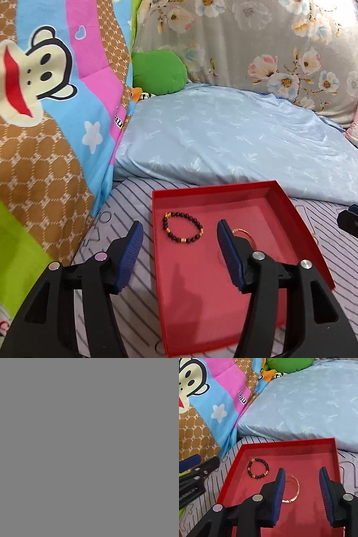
Question: Give the depth of the spot at (289, 497) relative to the camera.
[a] 30.4 in [b] 10.4 in [c] 17.8 in
Answer: b

Question: The spot at (303, 442) is how far from the camera?
[a] 2.8 in [b] 11.9 in [c] 7.3 in [d] 4.5 in
Answer: b

Question: Say whether the spot at (303, 475) sits closer to the lens than the spot at (214, 431) does.
[a] Yes [b] No
Answer: a

